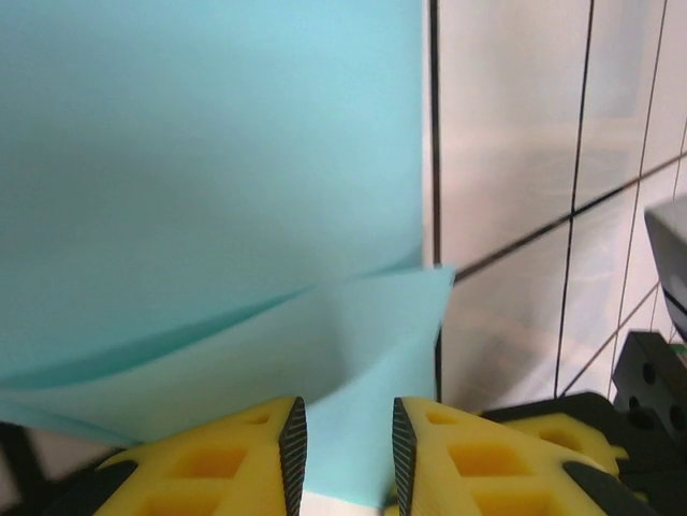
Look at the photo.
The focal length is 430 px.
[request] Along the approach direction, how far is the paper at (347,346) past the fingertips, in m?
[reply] 0.015 metres
